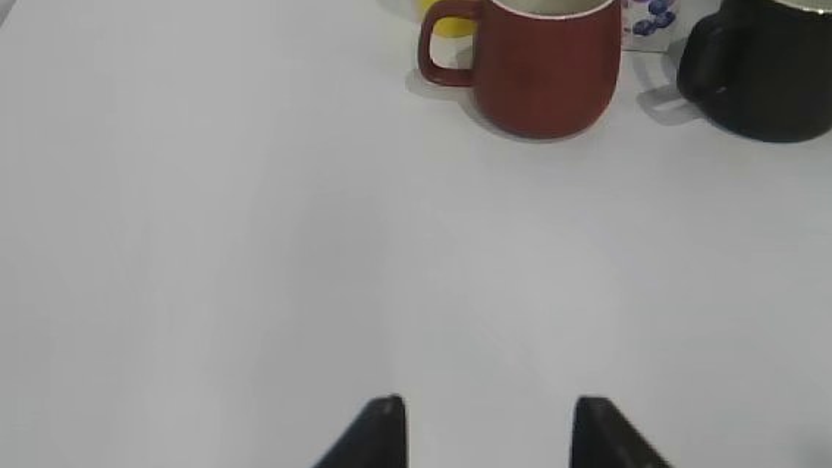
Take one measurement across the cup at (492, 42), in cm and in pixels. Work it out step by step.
Real size ≈ 12.0 cm
Opposite edges: (418, 42), (619, 42)
Apparent size = 619 - 418 = 201 px
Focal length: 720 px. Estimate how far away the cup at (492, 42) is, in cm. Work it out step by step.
Depth = focal length * real size / apparent size = 720 * 12.0 / 201 = 43.0 cm
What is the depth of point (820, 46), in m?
0.384
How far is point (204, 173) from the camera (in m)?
0.419
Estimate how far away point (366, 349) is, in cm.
33.6
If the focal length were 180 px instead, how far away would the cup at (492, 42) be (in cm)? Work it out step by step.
Depth = focal length * real size / apparent size = 180 * 12.0 / 201 = 10.7 cm
